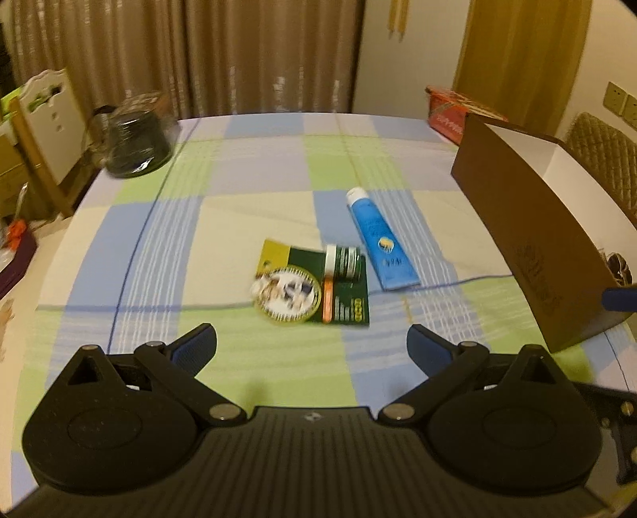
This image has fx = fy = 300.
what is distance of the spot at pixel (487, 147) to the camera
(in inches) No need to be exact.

13 inches

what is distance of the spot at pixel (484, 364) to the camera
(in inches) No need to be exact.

3 inches

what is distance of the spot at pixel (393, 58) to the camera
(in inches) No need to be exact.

34 inches

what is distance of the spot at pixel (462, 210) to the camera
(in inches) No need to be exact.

15 inches

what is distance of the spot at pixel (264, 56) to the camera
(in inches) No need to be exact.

45 inches

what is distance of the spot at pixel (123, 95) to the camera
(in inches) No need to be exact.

42 inches

